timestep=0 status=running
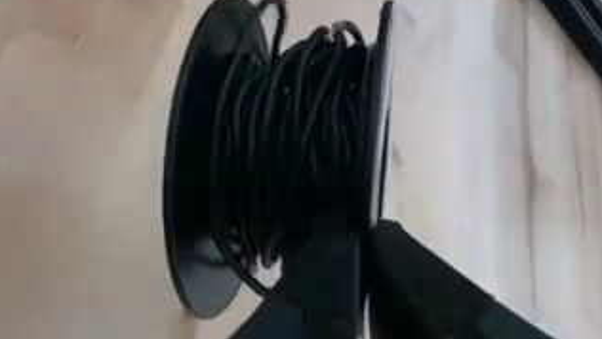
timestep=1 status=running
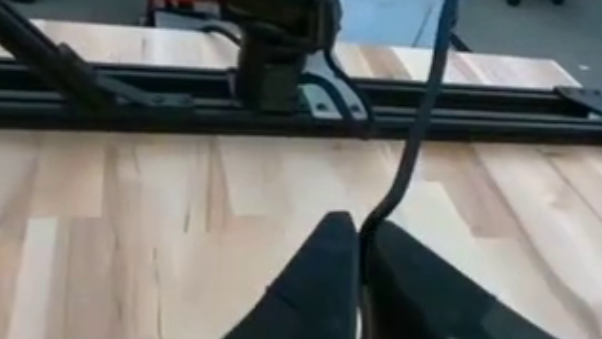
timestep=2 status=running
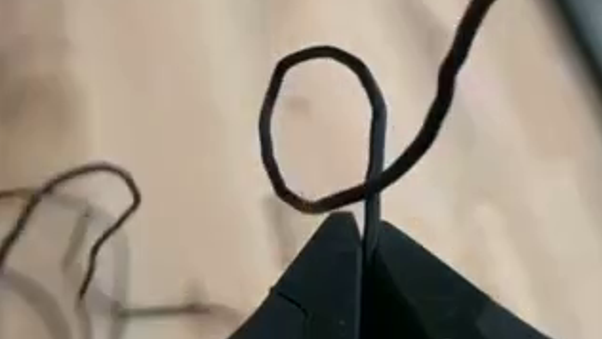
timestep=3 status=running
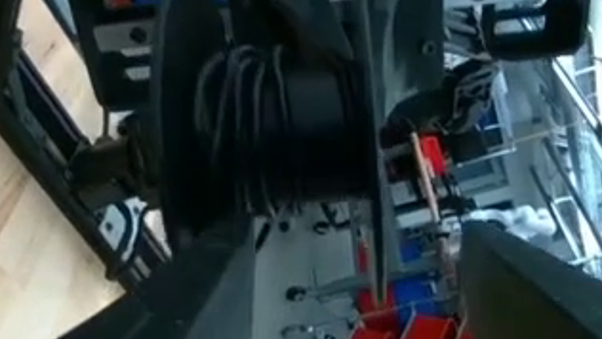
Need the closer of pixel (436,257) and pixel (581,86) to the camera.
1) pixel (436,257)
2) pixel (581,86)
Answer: 1) pixel (436,257)
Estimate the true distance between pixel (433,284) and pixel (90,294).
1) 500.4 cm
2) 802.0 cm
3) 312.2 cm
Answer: 3) 312.2 cm
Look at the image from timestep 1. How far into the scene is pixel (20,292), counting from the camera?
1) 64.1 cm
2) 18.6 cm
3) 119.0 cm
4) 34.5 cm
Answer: 4) 34.5 cm
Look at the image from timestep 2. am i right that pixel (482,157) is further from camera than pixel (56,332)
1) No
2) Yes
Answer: 2) Yes
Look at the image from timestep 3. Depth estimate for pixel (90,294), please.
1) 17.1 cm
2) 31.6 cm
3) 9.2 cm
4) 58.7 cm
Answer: 4) 58.7 cm
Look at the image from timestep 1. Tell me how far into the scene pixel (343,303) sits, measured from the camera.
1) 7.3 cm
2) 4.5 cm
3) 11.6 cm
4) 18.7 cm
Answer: 1) 7.3 cm
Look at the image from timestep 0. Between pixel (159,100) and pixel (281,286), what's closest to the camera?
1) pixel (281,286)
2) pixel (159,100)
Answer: 1) pixel (281,286)
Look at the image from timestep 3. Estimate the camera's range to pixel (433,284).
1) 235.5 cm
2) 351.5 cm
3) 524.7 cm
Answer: 2) 351.5 cm
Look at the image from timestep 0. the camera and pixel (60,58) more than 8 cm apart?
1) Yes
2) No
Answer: 1) Yes
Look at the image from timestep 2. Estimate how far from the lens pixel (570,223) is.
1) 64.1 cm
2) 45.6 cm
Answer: 2) 45.6 cm
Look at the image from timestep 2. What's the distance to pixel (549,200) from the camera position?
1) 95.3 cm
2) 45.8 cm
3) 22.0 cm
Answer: 2) 45.8 cm
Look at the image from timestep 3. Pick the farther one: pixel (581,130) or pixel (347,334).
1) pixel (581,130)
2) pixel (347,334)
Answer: 1) pixel (581,130)
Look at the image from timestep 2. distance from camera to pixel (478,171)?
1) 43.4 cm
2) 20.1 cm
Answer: 1) 43.4 cm
